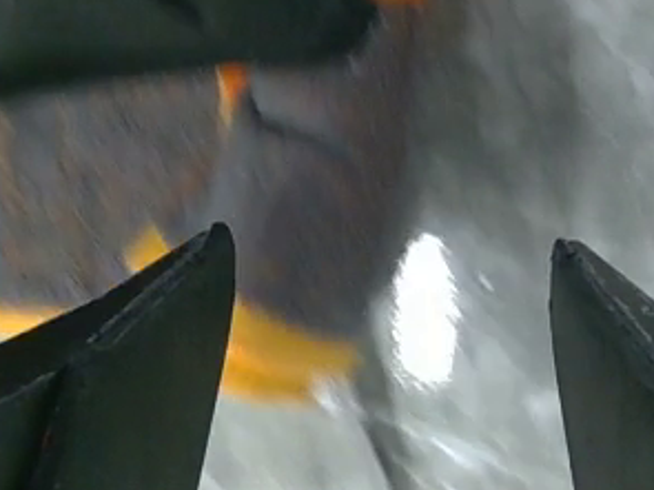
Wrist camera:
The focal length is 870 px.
Question: Please tell me whether the spot at pixel (626, 151) or the spot at pixel (34, 63) is farther from the camera.
A: the spot at pixel (34, 63)
B: the spot at pixel (626, 151)
Answer: B

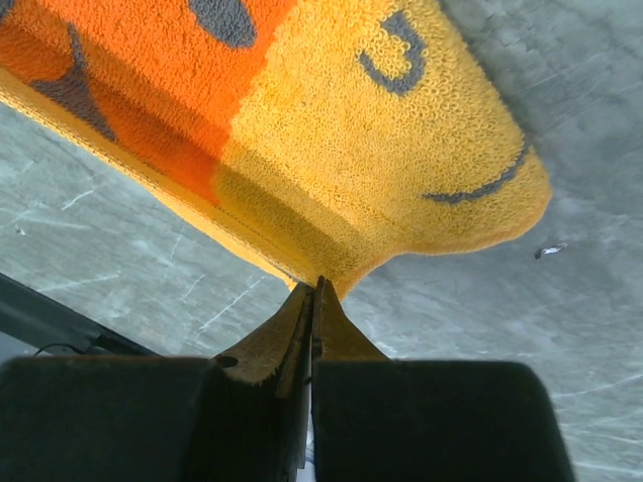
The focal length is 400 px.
Question: Please tell me whether the spot at pixel (86, 167) or the spot at pixel (50, 116) is farther from the camera.
A: the spot at pixel (86, 167)
B: the spot at pixel (50, 116)
Answer: A

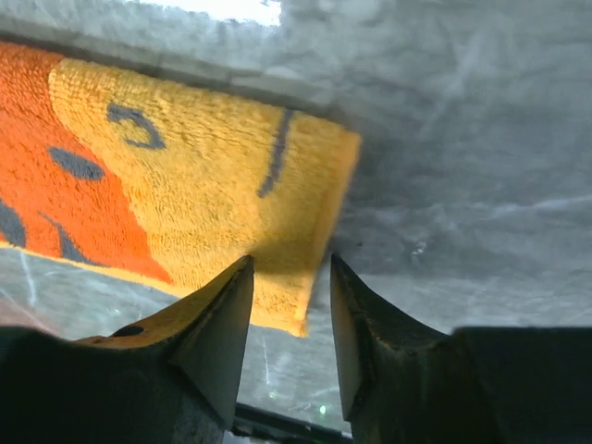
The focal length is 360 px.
Question: Please tell me whether the spot at pixel (302, 291) or the spot at pixel (388, 328) is farther from the camera.
A: the spot at pixel (302, 291)
B: the spot at pixel (388, 328)
Answer: A

